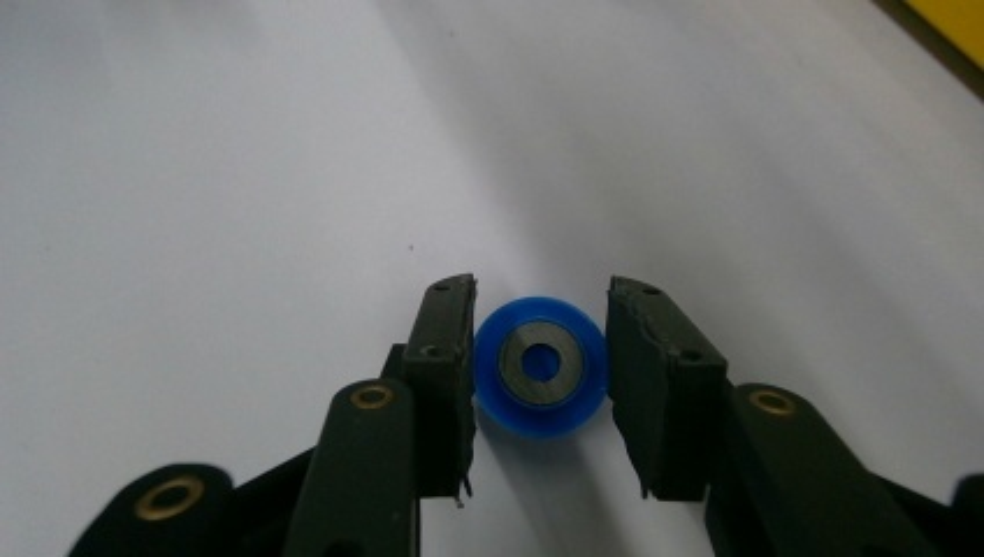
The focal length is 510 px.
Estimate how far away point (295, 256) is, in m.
0.129
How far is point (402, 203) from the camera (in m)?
0.133
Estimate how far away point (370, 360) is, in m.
0.119
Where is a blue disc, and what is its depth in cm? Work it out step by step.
Position in the image: (541, 360)
Opposite edges: (540, 298), (540, 437)
Apparent span = 437 - 298 = 139 px
True span ≈ 2.4 cm
Distance = focal length × true span / apparent span = 510 × 2.4 / 139 = 8.8 cm
